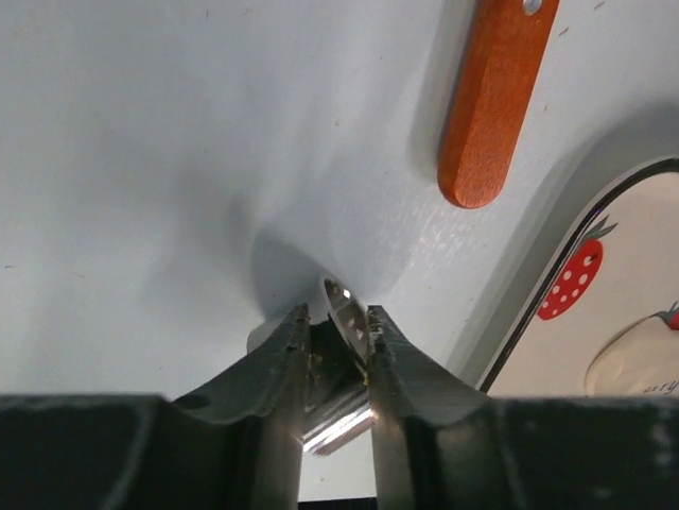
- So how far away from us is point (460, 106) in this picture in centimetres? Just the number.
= 15.6
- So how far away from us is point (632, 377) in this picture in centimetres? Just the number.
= 31.2
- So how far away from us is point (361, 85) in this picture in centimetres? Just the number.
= 14.9
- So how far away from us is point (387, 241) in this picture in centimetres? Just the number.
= 18.8
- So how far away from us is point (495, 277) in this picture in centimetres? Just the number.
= 22.2
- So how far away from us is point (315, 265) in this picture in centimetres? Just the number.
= 18.3
